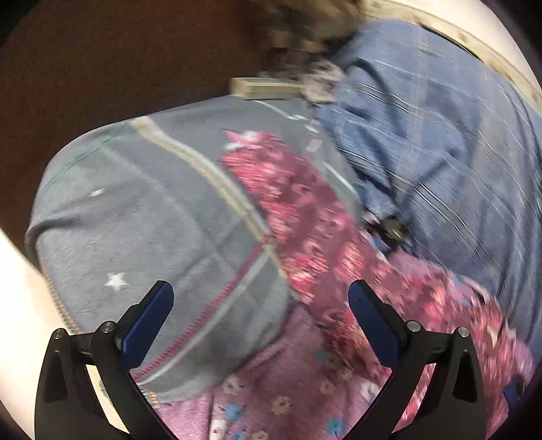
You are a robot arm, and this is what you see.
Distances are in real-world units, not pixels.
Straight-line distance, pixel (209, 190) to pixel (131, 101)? Close to 0.22 m.
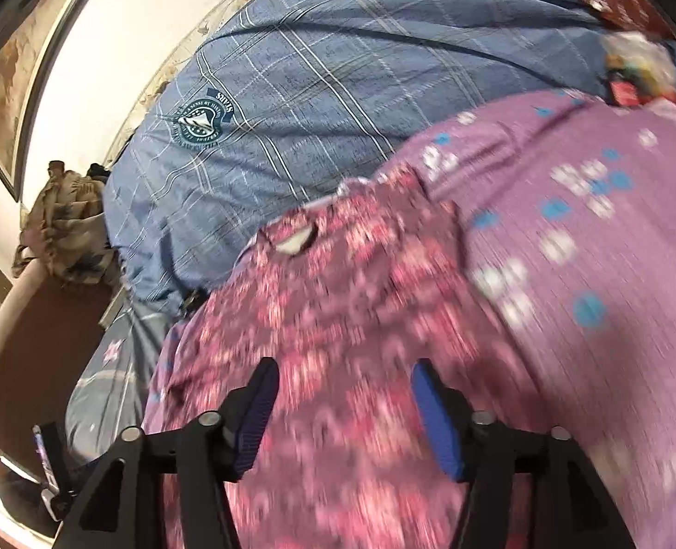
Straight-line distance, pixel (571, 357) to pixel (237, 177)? Close to 0.50 m.
